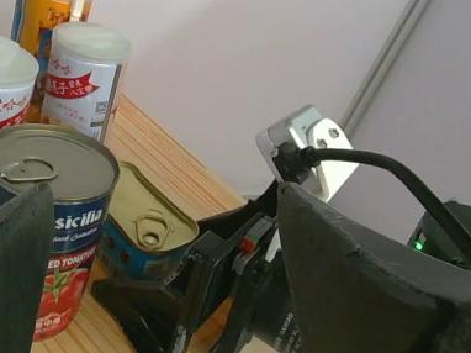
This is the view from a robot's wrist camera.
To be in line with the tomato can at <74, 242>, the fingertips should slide 4.9 cm to the left.
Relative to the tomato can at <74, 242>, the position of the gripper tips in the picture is higher.
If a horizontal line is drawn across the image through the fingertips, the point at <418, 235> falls below it.
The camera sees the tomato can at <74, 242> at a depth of 25.3 cm.
